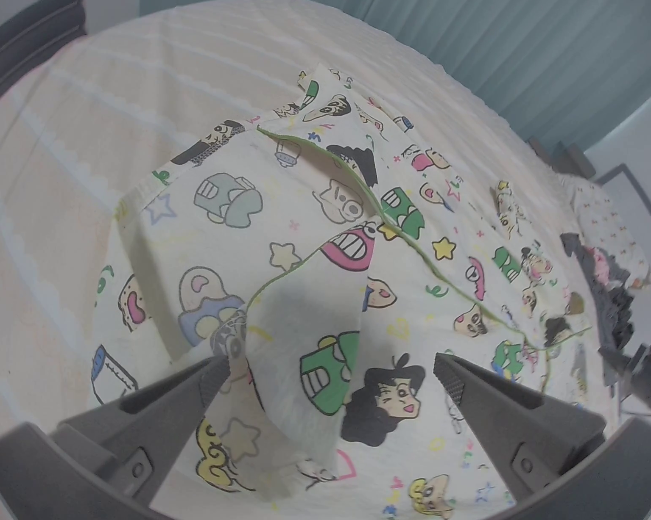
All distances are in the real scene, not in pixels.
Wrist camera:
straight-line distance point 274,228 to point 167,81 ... 8.9 inches
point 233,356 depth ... 4.1 inches
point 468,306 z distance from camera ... 6.8 inches
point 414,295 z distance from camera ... 6.2 inches
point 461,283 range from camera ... 7.0 inches
